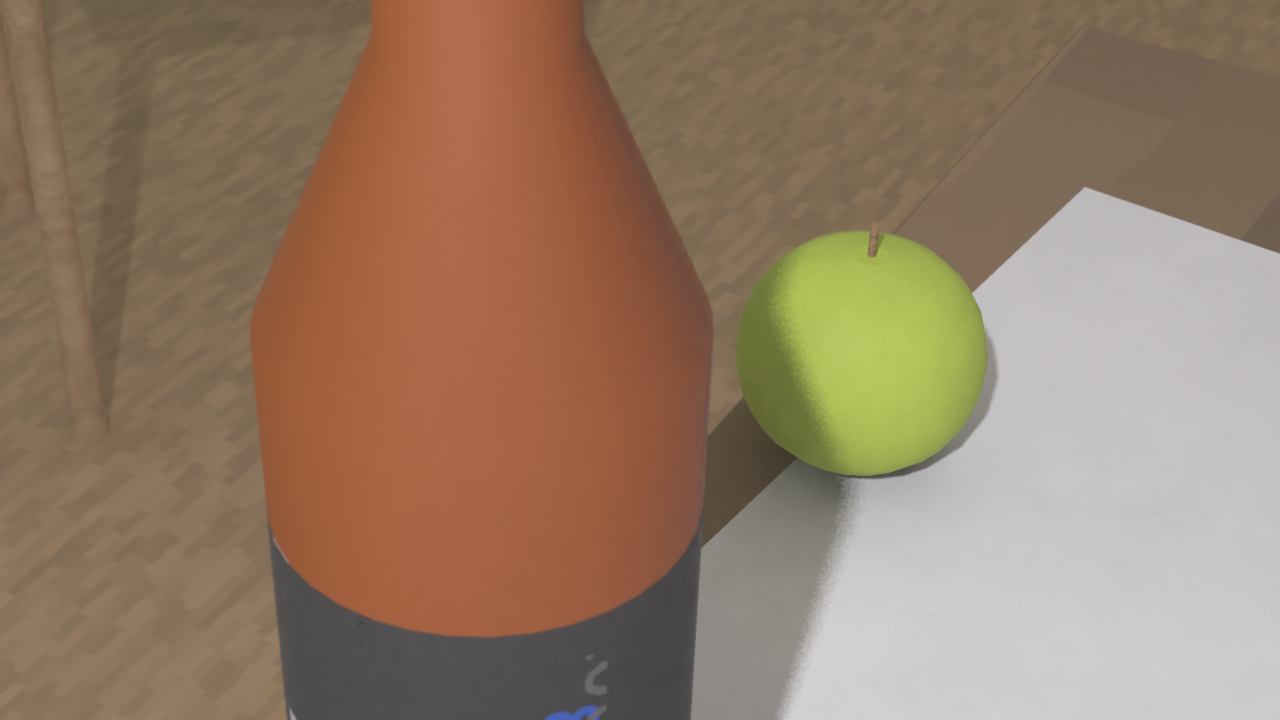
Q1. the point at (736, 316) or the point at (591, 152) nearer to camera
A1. It's the point at (591, 152).

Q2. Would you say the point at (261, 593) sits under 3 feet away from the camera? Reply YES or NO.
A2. NO

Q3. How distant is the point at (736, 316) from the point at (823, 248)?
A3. Estimated: 4.2 feet.

